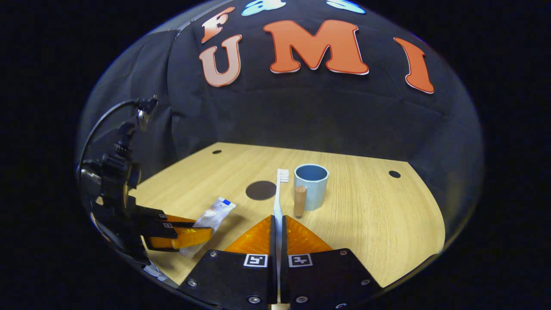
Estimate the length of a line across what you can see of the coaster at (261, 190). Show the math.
Actual span ≈ 9.0 cm
Opposite edges: (245, 190), (275, 190)
Span in the image = 275 − 245 = 30 px
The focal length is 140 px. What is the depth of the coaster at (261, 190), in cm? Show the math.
Distance = focal length × actual span / span in the image = 140 × 9.0 / 30 = 42.0 cm
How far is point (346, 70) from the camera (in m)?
0.35
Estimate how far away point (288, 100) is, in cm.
52.7
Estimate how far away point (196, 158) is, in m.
0.65
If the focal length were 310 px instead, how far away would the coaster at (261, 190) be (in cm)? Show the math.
Distance = focal length × actual span / span in the image = 310 × 9.0 / 30 = 93.0 cm
